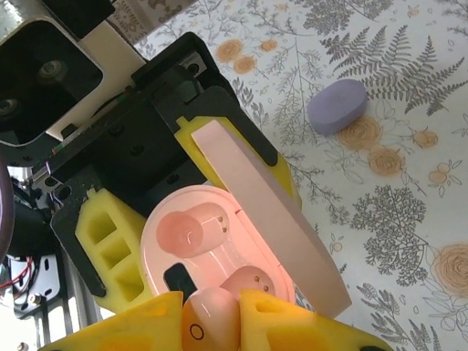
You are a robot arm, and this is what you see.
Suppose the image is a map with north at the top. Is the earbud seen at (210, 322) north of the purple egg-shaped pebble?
no

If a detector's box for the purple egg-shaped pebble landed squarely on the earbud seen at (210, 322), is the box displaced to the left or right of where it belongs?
left

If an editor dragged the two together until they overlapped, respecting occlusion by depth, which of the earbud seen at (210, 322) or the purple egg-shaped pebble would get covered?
the purple egg-shaped pebble

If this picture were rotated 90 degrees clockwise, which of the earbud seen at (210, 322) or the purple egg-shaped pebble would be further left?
the earbud

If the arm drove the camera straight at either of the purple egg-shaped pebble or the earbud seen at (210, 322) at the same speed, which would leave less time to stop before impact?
the earbud

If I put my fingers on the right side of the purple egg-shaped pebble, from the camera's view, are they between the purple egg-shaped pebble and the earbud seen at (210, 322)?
no

